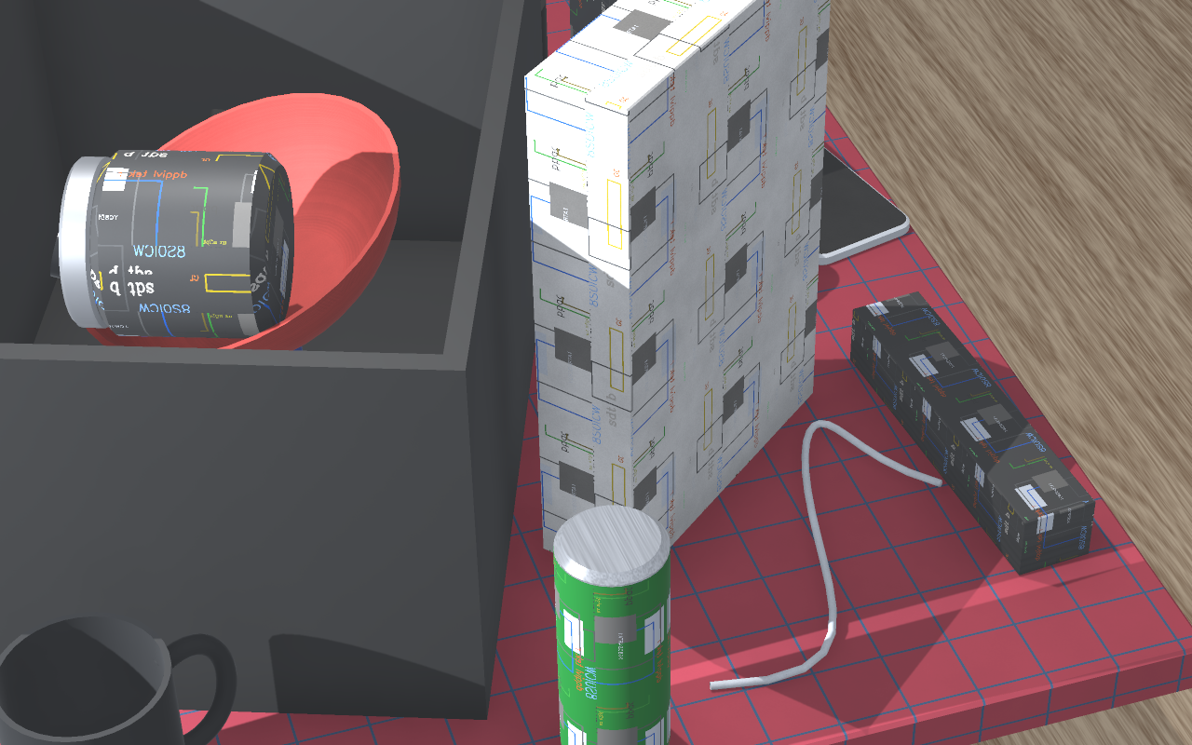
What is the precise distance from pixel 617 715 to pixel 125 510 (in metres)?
0.247

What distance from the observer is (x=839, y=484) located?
1.424 m

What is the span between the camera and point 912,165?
273.8cm

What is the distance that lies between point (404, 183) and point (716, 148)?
0.347m

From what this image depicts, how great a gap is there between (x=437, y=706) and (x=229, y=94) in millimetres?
431

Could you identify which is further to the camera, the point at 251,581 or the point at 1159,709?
the point at 1159,709

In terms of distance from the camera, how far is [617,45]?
48.09 inches

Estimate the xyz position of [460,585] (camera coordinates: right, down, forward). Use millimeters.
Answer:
(-63, 99, 1238)

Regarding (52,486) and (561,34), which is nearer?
(52,486)

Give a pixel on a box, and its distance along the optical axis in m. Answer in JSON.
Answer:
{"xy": [673, 248], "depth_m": 1.268}

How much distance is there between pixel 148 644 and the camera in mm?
1207

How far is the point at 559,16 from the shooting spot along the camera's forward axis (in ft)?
5.909

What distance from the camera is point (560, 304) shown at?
1.275 metres

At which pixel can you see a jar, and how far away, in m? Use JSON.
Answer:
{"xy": [177, 243], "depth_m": 1.226}

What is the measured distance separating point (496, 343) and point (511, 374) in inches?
3.39

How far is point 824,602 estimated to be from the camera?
1.354 meters

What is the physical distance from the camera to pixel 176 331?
125.6 cm

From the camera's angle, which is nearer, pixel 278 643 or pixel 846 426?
pixel 278 643

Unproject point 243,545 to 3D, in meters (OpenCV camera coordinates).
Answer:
(-0.164, 0.080, 1.230)
